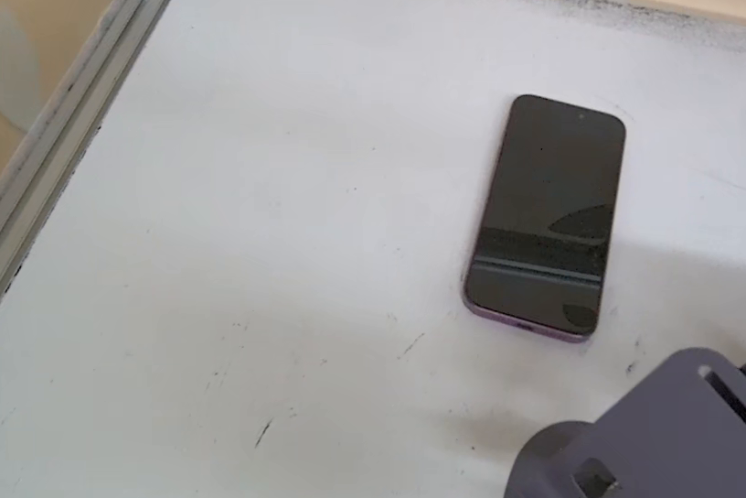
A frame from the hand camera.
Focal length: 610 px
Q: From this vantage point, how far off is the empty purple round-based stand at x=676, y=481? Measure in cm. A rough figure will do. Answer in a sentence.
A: In this image, the depth of the empty purple round-based stand at x=676, y=481 is roughly 20 cm.
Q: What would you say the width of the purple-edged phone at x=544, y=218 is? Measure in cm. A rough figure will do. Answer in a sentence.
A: Side to side, the width of the purple-edged phone at x=544, y=218 is about 7 cm.
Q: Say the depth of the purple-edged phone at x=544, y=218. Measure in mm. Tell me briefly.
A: The depth of the purple-edged phone at x=544, y=218 is 338 mm.
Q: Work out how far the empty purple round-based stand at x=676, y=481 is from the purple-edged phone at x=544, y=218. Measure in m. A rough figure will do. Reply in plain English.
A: Straight-line distance, the empty purple round-based stand at x=676, y=481 to the purple-edged phone at x=544, y=218: 0.17 m.
